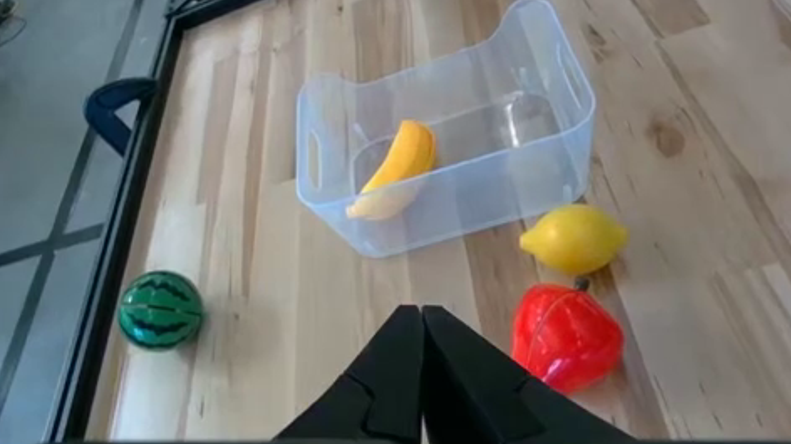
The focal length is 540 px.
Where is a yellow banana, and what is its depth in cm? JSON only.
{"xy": [411, 156], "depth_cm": 41.0}
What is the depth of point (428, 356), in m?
0.087
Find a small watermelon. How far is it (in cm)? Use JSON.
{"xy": [161, 309], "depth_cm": 40.1}
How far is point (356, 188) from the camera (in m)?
0.459
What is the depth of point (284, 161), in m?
0.512
